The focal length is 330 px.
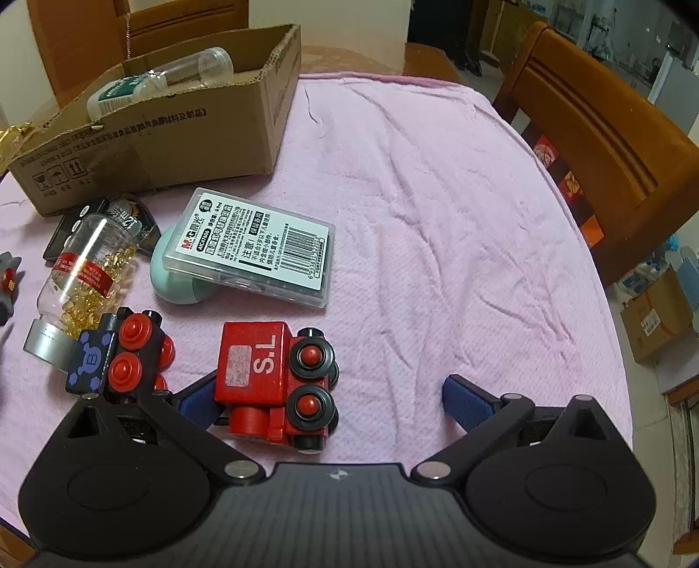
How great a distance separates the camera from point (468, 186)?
0.222 metres

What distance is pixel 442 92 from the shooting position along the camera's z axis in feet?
1.035

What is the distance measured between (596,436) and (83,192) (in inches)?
13.51

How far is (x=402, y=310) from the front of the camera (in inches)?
6.64

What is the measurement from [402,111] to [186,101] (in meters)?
0.211

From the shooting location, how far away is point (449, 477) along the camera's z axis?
0.054 meters

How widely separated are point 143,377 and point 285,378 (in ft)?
0.219

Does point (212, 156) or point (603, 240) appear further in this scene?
point (603, 240)

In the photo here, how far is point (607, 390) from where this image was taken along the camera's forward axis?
0.469 feet

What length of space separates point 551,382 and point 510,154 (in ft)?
0.714

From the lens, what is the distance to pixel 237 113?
0.170 m

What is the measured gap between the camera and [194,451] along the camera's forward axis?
61 millimetres

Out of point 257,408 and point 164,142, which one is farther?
point 164,142

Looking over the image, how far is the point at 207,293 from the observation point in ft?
0.539

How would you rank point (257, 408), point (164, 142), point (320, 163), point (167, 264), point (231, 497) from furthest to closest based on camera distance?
point (320, 163), point (164, 142), point (167, 264), point (257, 408), point (231, 497)

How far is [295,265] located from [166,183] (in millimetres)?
137

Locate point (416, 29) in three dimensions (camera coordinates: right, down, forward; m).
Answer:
(0.786, -2.801, 2.432)

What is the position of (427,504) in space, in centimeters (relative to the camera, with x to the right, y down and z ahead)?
(1.5, 3.5, 4.7)

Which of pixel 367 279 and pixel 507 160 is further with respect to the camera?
pixel 507 160

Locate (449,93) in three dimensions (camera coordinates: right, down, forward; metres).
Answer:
(0.131, -0.248, 0.317)

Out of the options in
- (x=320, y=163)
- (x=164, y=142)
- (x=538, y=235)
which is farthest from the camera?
(x=320, y=163)

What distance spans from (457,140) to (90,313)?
312 millimetres

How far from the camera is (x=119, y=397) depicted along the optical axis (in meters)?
0.122
